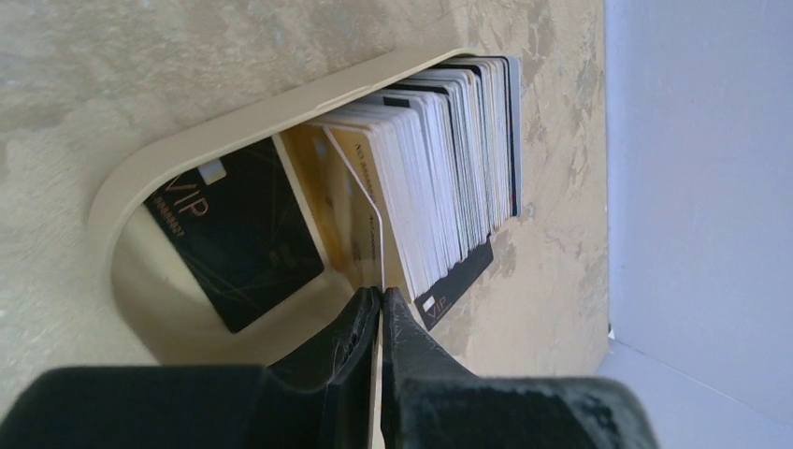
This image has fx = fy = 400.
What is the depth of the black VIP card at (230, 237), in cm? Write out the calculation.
Physical span: about 5.2 cm
Edge pixels: (187, 267), (293, 196)
Apparent span = sqrt((293 - 187)^2 + (267 - 196)^2) = 128 px
Depth = focal length * physical span / apparent span = 400 * 5.2 / 128 = 16.2 cm
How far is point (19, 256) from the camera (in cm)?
12.8
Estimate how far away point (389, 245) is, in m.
0.162
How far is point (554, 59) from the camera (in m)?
0.308
